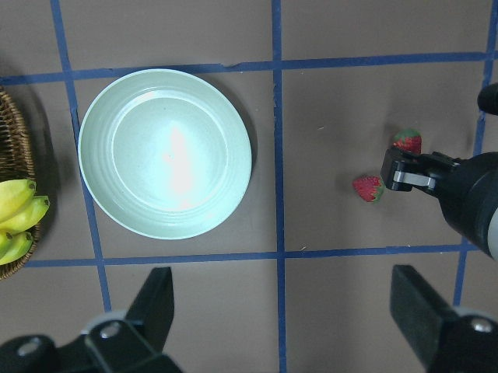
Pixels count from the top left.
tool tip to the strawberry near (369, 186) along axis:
10.7 inches
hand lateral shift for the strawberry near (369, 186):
Right: 4.5 inches
